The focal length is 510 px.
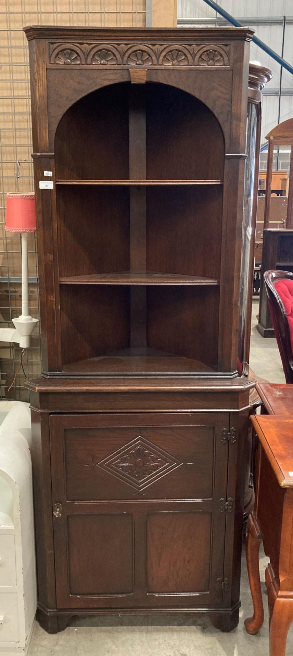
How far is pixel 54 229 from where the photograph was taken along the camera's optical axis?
1.69 m

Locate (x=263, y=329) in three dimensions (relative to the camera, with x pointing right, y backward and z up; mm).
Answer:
(1374, -6047, -14)

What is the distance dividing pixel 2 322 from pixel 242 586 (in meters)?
1.61

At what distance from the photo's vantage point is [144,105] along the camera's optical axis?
1.97 m

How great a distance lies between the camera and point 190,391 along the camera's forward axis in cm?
172

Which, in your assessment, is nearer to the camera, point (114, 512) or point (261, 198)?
point (114, 512)

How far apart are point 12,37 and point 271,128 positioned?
861cm

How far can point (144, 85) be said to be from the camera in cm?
194

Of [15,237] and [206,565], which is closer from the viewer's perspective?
[206,565]

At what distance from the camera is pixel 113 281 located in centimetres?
174

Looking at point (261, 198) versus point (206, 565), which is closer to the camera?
point (206, 565)

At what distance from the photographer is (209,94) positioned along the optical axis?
63.1 inches

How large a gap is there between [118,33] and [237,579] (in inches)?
74.1

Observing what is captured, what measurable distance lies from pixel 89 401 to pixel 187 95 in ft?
3.79

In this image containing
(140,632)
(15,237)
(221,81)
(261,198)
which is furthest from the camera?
(261,198)

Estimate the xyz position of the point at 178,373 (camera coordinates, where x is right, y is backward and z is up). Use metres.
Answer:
(0.11, -1.81, -0.16)

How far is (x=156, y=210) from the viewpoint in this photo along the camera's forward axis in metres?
2.07

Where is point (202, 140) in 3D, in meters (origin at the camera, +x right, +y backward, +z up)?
(0.20, -1.84, 0.67)

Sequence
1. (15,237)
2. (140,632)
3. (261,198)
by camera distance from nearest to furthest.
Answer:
1. (140,632)
2. (15,237)
3. (261,198)

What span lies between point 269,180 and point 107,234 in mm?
4724

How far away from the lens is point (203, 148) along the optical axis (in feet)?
6.02

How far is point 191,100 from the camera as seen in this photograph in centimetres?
187

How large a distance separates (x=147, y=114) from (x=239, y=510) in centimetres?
152
